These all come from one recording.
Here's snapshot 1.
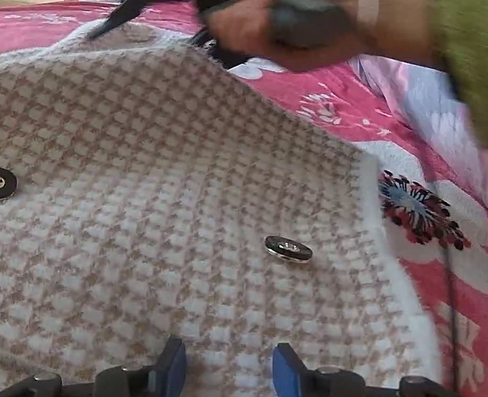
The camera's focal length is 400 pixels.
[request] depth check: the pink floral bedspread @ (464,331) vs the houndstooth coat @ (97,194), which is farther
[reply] pink floral bedspread
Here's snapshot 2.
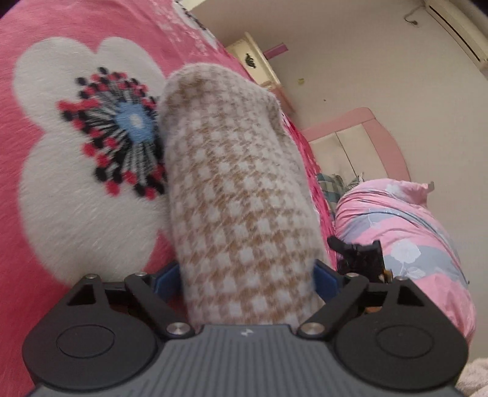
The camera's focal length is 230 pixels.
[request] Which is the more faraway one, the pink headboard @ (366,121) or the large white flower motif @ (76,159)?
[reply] pink headboard
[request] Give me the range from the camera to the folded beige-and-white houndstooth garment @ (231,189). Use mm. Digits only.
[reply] 135
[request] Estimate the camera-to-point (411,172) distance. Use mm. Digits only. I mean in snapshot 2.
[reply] 1188
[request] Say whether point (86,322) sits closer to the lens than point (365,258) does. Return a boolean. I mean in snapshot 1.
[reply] True
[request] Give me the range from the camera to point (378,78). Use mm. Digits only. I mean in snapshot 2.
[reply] 1243
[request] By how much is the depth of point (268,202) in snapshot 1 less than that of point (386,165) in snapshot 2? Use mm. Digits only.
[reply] 934
